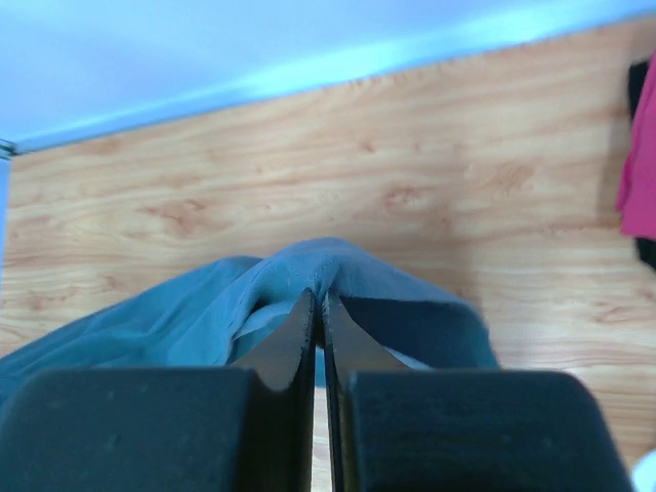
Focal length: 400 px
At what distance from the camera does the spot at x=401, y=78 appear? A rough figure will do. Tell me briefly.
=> 0.46 m, roughly.
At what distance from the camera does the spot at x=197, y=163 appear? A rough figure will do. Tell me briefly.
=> 0.57 m, roughly.
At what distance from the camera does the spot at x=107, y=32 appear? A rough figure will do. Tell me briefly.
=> 0.44 m, roughly.
